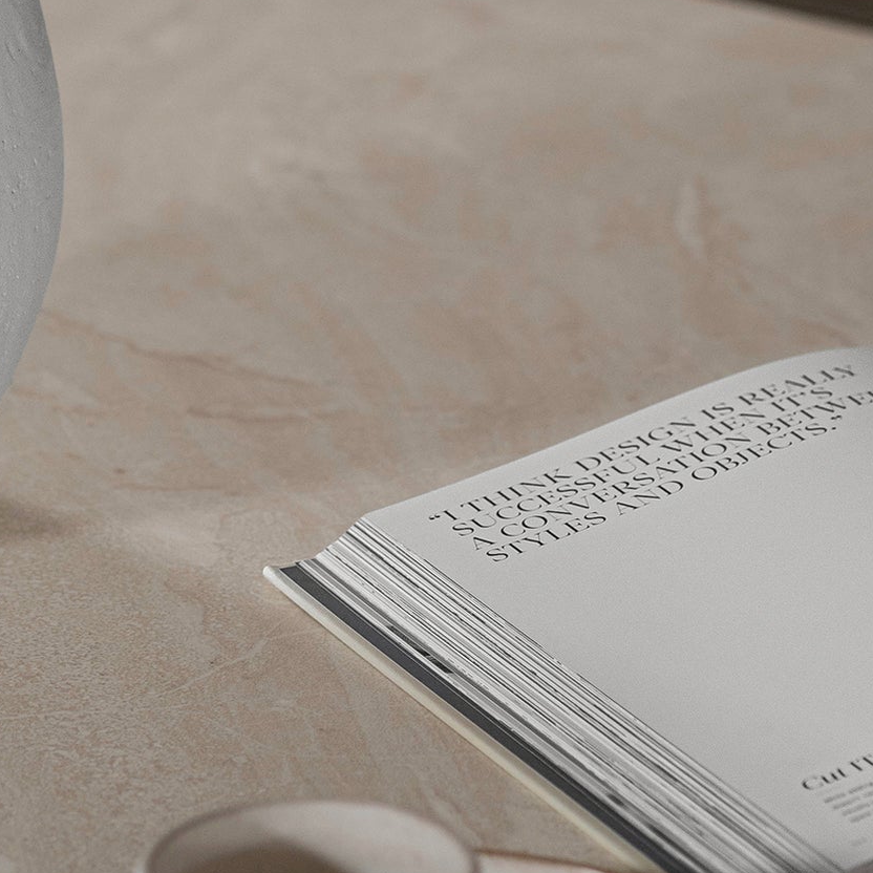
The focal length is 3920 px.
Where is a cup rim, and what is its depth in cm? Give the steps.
Position in the image: (275, 831)
Opposite edges: (141, 863), (476, 866)
Apparent span = sqrt((476 - 141)**2 + (866 - 863)**2) = 335 px
Physical span ~ 7.0 cm
Depth = focal length * physical span / apparent span = 3920 * 7.0 / 335 = 81.9 cm
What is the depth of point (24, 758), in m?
0.969
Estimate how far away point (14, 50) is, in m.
1.004
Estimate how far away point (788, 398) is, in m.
1.080
